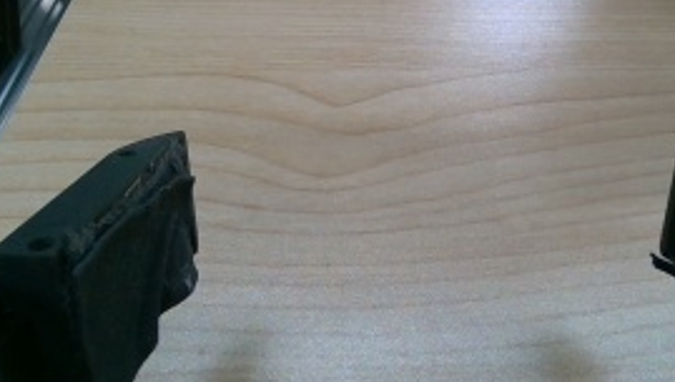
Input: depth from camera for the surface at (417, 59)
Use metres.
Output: 0.165 metres
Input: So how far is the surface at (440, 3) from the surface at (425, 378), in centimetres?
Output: 12.4 centimetres
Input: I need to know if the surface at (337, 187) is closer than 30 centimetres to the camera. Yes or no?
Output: Yes
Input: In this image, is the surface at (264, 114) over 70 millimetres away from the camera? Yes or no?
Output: Yes
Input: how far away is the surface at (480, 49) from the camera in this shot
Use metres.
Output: 0.167 metres
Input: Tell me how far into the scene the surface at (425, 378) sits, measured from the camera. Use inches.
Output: 4.3 inches
